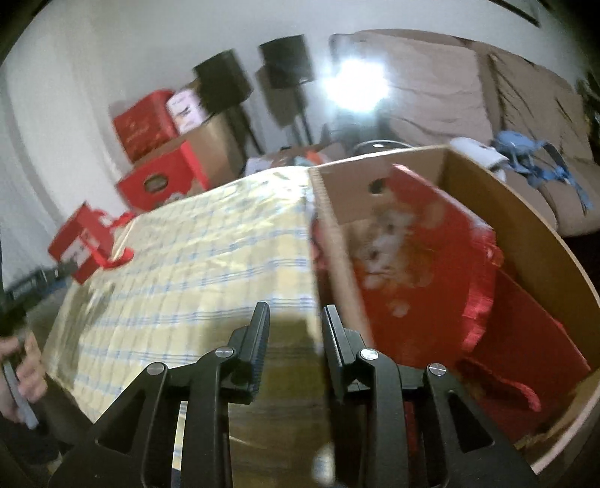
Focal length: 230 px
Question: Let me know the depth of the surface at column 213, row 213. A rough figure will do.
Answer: Approximately 350 mm.

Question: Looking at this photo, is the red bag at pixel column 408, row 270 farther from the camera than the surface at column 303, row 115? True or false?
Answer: False.

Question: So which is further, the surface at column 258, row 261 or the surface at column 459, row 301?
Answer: The surface at column 258, row 261 lies farther out.

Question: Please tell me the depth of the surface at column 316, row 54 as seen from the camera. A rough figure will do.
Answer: About 792 mm from the camera.

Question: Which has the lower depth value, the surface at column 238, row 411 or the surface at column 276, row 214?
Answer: The surface at column 238, row 411 is closest.

